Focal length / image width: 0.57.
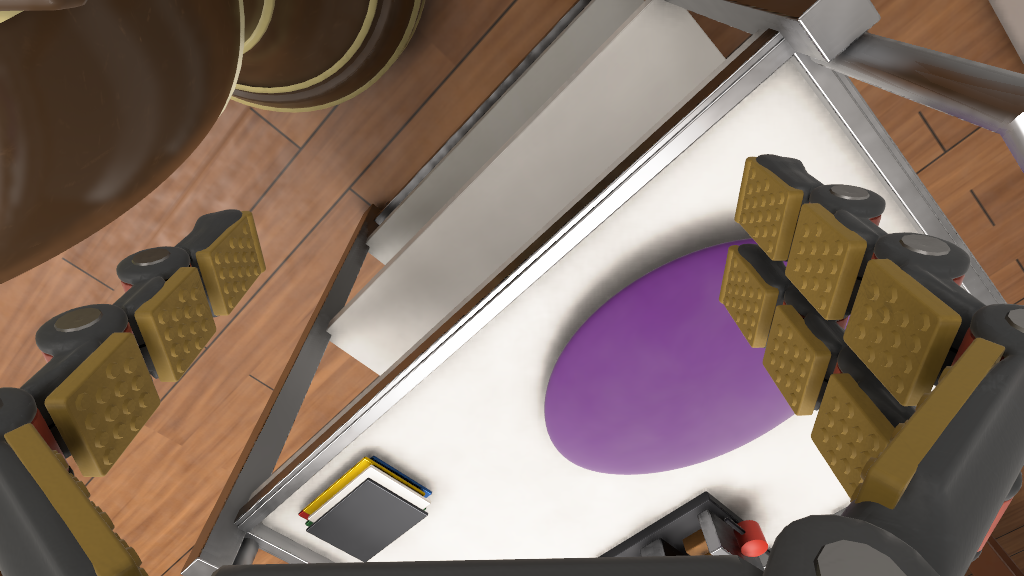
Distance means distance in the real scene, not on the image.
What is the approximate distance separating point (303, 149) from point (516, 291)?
0.995 metres

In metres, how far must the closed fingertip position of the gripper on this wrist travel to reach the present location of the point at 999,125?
0.230

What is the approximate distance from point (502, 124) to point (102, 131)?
0.822m

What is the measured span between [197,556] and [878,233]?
0.673 meters

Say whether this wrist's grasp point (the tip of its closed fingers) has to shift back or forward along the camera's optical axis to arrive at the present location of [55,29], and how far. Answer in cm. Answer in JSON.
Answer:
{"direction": "forward", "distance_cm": 13.8}

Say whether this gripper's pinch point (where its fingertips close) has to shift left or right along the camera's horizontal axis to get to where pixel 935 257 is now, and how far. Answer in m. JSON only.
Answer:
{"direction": "right", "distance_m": 0.079}

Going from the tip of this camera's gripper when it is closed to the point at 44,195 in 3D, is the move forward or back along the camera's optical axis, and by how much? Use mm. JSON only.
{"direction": "forward", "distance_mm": 164}

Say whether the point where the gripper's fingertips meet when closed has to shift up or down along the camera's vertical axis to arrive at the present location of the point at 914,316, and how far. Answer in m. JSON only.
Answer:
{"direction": "down", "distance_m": 0.020}

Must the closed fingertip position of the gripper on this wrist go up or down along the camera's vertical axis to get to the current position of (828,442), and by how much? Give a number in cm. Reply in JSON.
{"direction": "down", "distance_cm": 4.7}

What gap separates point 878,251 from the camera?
110 mm

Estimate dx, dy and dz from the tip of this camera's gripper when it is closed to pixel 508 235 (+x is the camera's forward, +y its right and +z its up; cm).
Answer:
(71.0, -0.1, 6.2)

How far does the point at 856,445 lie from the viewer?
0.112m

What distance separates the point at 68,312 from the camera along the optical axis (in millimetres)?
117

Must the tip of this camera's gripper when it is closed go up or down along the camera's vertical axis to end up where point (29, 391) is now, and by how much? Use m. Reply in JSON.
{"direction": "down", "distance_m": 0.032}

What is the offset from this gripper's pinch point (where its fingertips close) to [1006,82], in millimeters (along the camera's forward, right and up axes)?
(85, 215, 72)

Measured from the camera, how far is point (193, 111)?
462 millimetres

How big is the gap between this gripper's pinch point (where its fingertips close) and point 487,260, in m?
0.732

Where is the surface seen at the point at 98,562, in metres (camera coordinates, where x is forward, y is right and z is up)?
(0.070, -0.049, -0.033)

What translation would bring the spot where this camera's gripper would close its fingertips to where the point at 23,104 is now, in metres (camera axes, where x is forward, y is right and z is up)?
(0.129, -0.240, 0.077)

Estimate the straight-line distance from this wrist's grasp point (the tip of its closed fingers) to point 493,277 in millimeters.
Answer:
360
